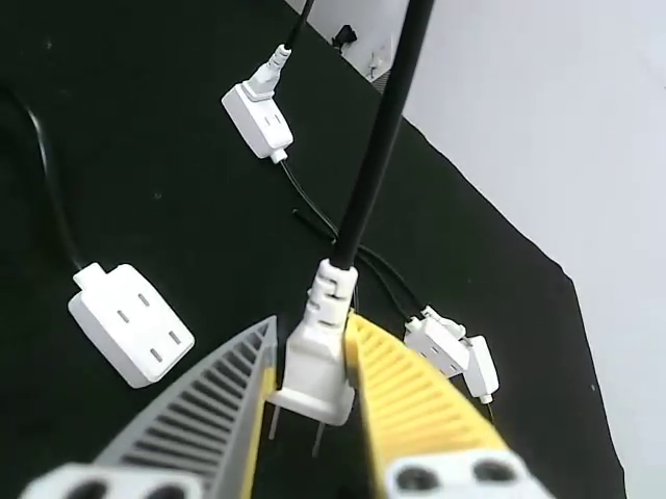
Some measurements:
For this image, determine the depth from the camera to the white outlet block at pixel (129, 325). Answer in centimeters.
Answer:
20.8 centimeters
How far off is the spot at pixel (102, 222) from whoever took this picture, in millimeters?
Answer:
238 millimeters
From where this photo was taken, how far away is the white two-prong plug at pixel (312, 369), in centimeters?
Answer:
11.9 centimeters
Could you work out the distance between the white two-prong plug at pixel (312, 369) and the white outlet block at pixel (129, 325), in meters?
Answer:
0.121 meters
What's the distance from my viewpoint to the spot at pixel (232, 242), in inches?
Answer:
11.6 inches
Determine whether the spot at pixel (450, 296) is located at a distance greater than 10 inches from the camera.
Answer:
Yes
